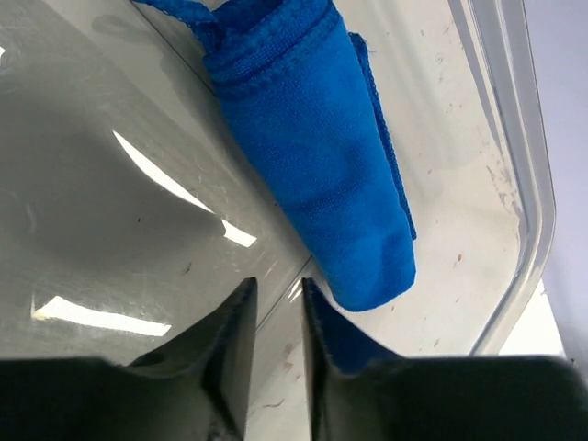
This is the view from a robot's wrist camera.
- How big is the depth gap between the surface at (410, 323) and the surface at (324, 288)? Give it in millimetres. Digits only.
= 77
- For this image, determine the depth of the surface at (265, 269). Give it in millimetres. Digits only.
= 196
- Which is the more faraway one, the surface at (412, 122) or the surface at (198, 134)?
= surface at (412, 122)
- the depth at the surface at (230, 423)? Give it in millimetres. Digits only.
= 87
